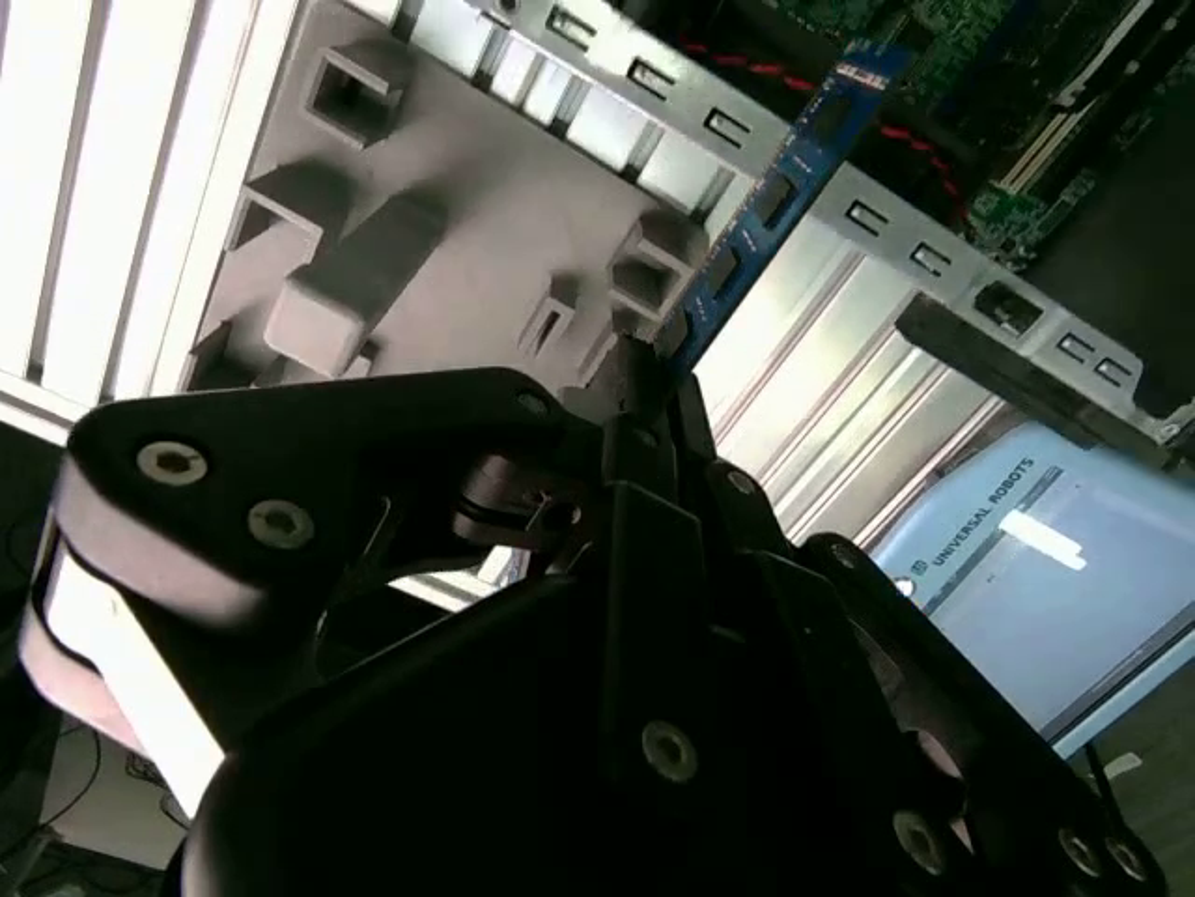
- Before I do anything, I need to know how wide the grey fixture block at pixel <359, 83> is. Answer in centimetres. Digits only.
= 4.0
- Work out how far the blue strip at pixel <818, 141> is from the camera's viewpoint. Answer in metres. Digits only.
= 0.140
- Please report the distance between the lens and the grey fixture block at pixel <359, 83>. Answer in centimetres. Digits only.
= 31.9
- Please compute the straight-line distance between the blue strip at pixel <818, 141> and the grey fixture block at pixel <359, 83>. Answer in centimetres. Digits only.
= 25.0
